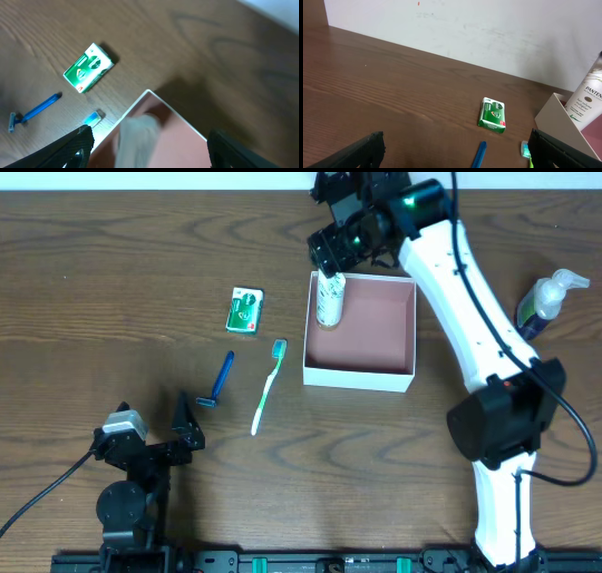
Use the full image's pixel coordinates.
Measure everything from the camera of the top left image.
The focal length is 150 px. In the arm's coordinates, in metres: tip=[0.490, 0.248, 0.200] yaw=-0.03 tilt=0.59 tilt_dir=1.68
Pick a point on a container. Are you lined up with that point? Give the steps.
Container: at (187, 139)
Where the gripper would land: (158, 116)
Gap right in the image ≈ 0.055 m
Gap up in the image ≈ -0.041 m
Image right, in the arm's axes = (cos(yaw), sin(yaw)) = (cos(-0.03), sin(-0.03)) = (1.000, -0.030)
Image up, in the arm's axes = (-sin(yaw), cos(yaw)) = (0.030, 1.000)
Move = gap right × image right + gap up × image up = 0.055 × (1.000, -0.030) + (-0.041) × (0.030, 1.000) = (0.054, -0.043) m
Target = tip + move = (0.490, 0.248) + (0.054, -0.043) = (0.544, 0.205) m
Length of the move = √(0.054² + (-0.043)²) = 0.069 m
Lined up (within 0.02 m)? 0.069 ≥ 0.02, so no
